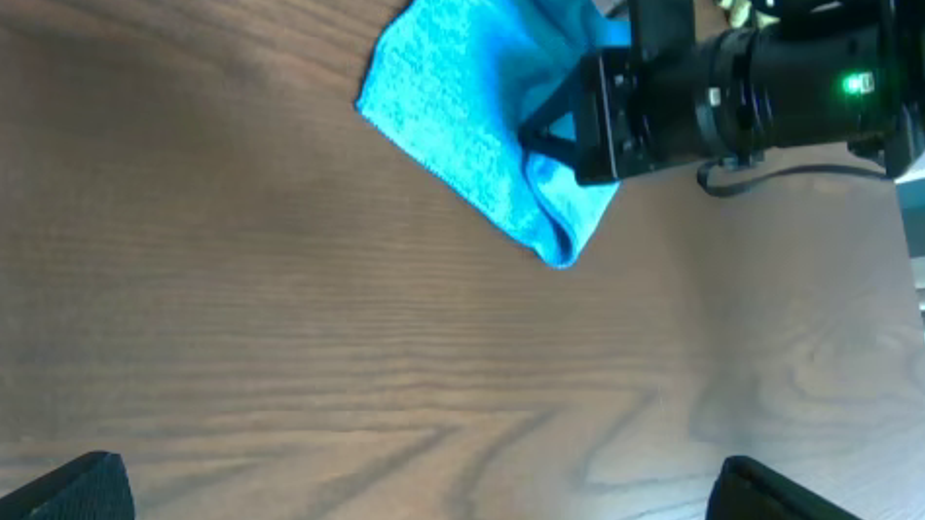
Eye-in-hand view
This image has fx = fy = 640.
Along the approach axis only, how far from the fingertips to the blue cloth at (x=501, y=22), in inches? Looks like 14.8 in.
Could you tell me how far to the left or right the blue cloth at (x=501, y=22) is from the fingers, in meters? My estimate is 0.057 m to the right.
